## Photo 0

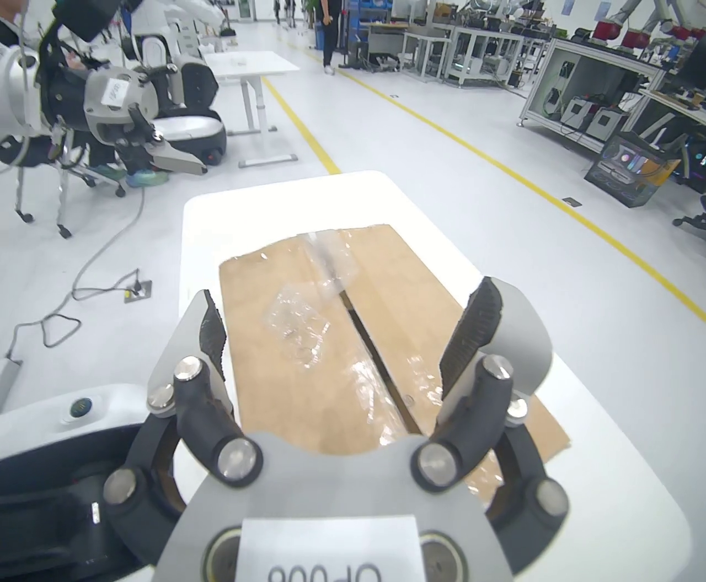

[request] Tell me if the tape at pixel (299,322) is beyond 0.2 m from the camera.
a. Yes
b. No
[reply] a.
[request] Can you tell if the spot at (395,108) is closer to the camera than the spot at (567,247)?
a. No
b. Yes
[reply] a.
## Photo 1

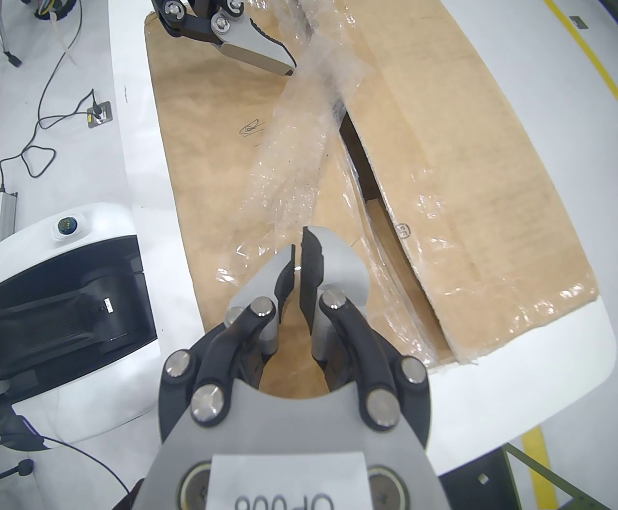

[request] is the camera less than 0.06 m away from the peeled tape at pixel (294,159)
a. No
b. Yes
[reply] a.
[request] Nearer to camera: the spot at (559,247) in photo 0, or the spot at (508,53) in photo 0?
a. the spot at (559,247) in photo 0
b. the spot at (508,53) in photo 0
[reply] a.
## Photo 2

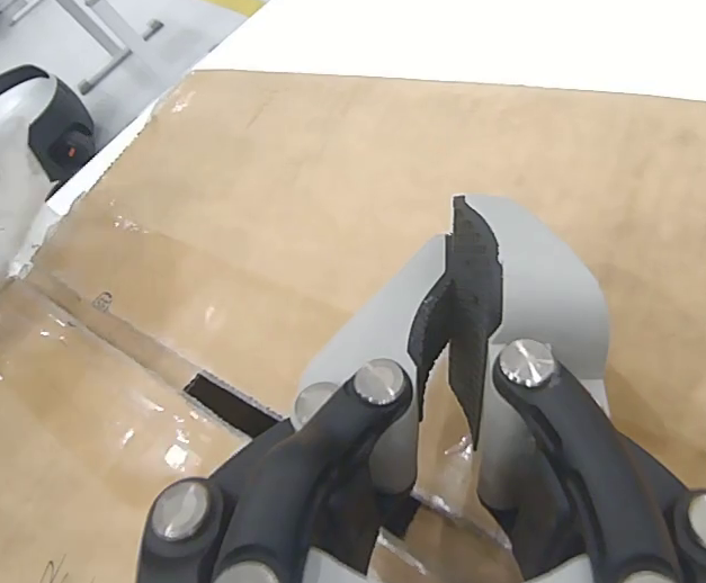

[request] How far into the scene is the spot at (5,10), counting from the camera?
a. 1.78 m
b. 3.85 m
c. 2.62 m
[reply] b.
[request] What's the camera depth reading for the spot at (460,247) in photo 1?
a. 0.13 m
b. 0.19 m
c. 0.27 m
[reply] a.
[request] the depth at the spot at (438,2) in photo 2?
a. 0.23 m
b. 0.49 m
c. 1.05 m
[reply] b.
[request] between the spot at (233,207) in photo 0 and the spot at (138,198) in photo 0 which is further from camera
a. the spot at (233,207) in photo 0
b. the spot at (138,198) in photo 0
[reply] b.
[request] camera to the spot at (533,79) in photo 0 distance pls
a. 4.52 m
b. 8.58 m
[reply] a.
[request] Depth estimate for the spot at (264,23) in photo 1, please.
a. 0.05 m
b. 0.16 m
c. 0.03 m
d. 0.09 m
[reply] b.
